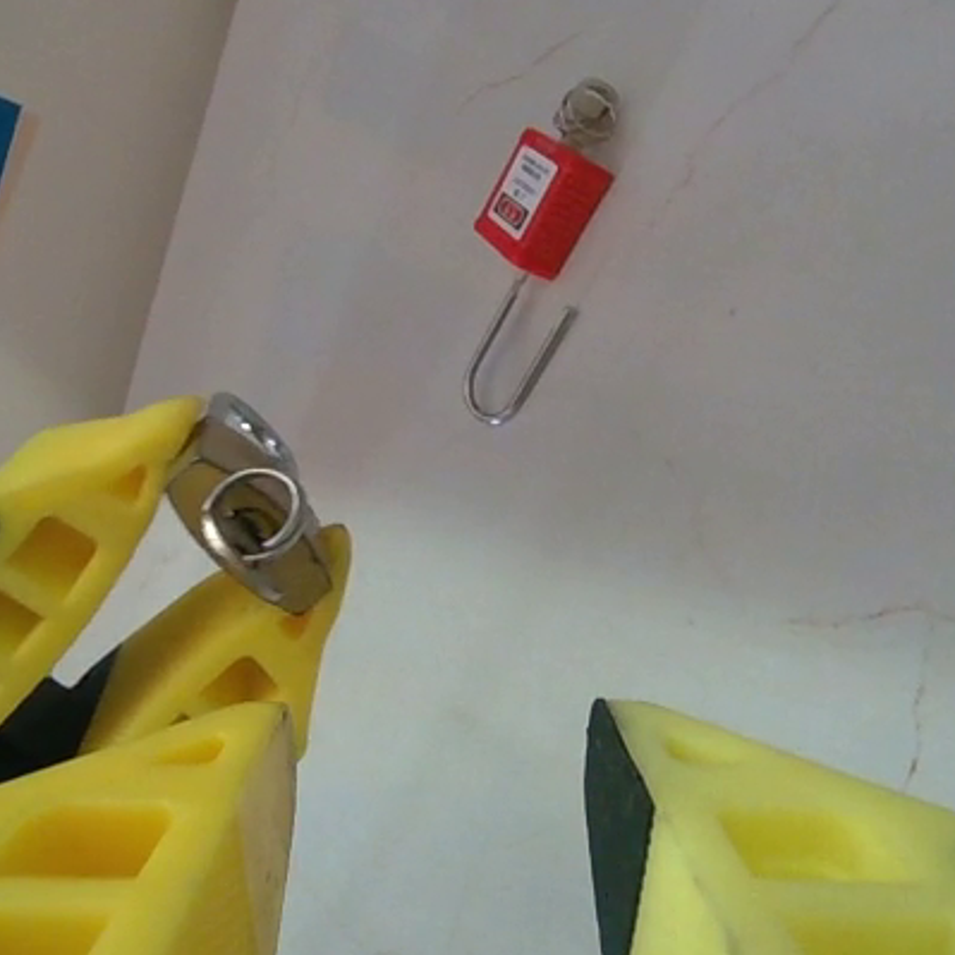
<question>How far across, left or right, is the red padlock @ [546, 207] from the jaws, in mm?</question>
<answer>Close to 38 millimeters to the right.</answer>
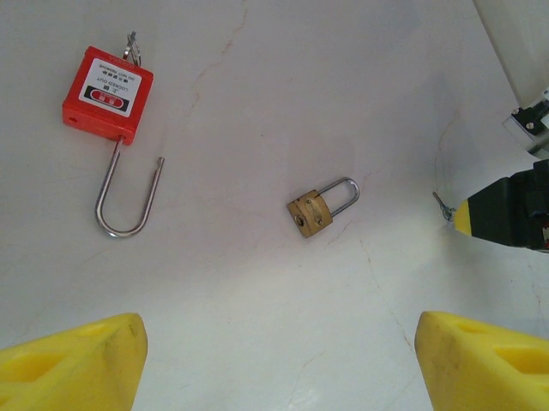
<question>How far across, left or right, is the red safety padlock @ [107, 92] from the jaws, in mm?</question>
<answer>Close to 99 millimeters to the left.</answer>
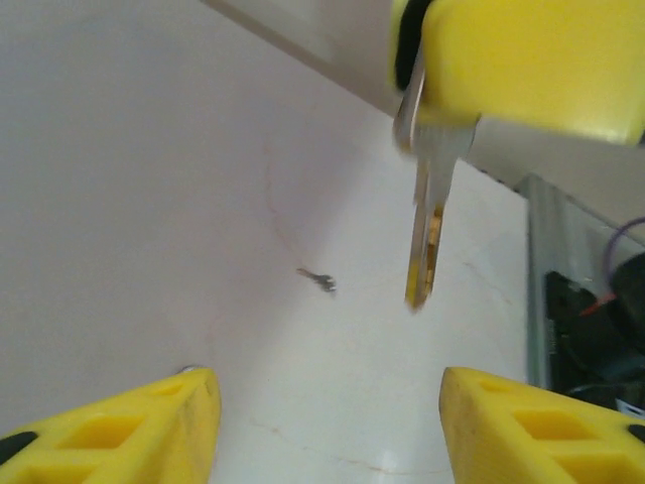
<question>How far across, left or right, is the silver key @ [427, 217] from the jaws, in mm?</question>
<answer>Close to 18 millimeters to the right.</answer>
